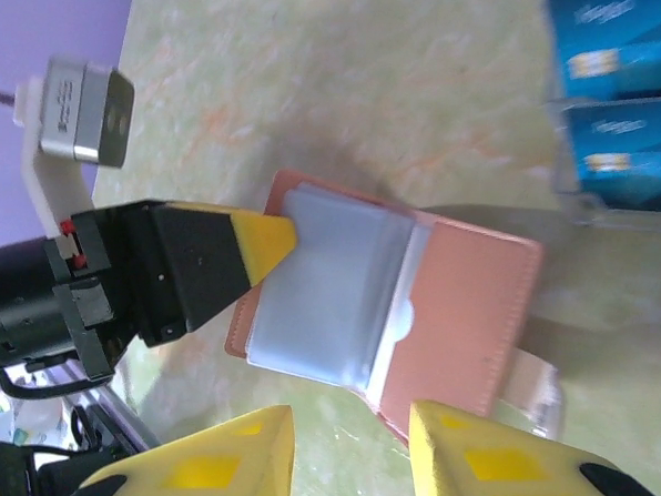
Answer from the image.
What's the camera depth reading for the point at (294, 327)?
a. 225 mm
b. 381 mm
Answer: a
What's the camera depth reading for the point at (247, 32)?
a. 659 mm
b. 356 mm
Answer: b
What's the camera depth reading for the point at (535, 345)?
a. 351 mm
b. 179 mm
Answer: b
What's the camera depth reading for the point at (213, 230)?
a. 105 mm
b. 193 mm
Answer: b
What's the camera depth reading for the point at (186, 89)?
a. 757 mm
b. 416 mm
Answer: b
What's the camera depth reading for the point at (506, 149)?
a. 99 mm
b. 50 mm
c. 198 mm
Answer: c
